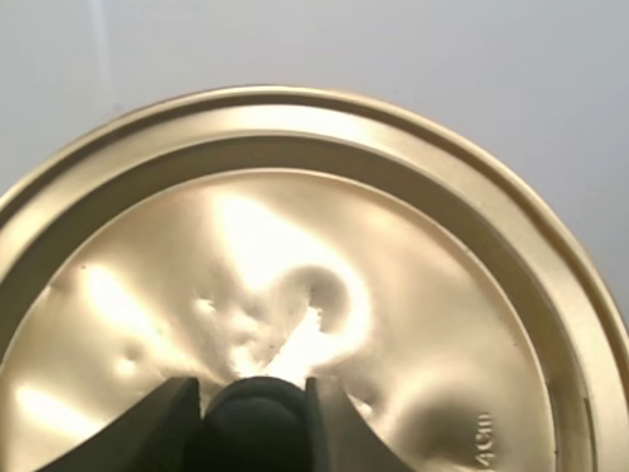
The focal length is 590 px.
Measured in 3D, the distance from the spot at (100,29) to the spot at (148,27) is 3.6 cm.
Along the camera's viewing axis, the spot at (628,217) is 41.6 cm out.
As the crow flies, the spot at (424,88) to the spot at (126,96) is 21.9 cm.
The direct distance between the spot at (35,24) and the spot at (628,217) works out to 45.7 cm.
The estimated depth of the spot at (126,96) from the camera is 43.4 cm.
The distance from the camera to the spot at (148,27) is 44.6 cm.
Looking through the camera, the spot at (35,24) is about 44.4 cm away.
